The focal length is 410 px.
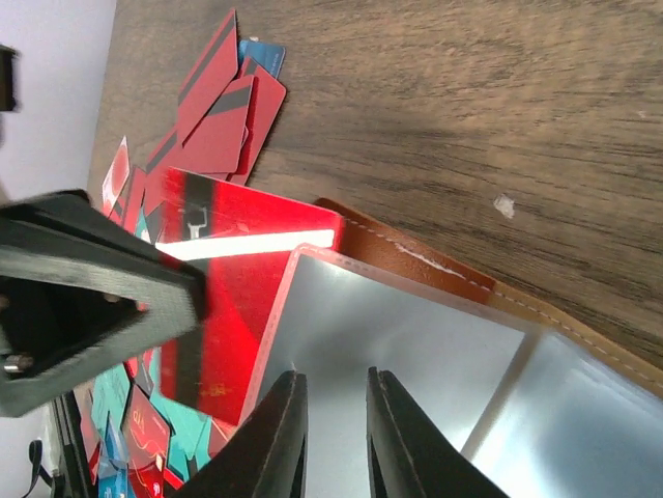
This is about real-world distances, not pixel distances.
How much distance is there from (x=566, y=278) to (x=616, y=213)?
0.73 inches

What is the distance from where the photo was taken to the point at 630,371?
0.087 meters

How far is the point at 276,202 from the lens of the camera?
105 mm

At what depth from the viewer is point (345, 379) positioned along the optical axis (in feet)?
0.316

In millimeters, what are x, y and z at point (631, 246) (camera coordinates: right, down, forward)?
(67, -1, 89)

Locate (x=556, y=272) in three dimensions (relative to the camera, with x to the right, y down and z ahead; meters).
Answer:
(0.056, 0.006, 0.100)

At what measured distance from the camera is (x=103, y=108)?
0.520 metres

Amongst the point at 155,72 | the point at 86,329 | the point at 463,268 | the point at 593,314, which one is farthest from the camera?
the point at 155,72

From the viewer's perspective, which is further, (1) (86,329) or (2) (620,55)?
(1) (86,329)

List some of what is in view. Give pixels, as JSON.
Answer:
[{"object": "card holder", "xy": [414, 256]}]

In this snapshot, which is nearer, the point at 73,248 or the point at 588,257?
the point at 588,257

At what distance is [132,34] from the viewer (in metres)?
0.439

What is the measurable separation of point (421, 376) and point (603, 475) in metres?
0.043

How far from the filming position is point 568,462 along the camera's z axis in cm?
9.2

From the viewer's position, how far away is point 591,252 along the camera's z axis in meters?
0.094

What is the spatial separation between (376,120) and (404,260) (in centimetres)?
6.6

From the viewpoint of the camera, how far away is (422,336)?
0.095 m

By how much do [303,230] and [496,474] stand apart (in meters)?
0.080
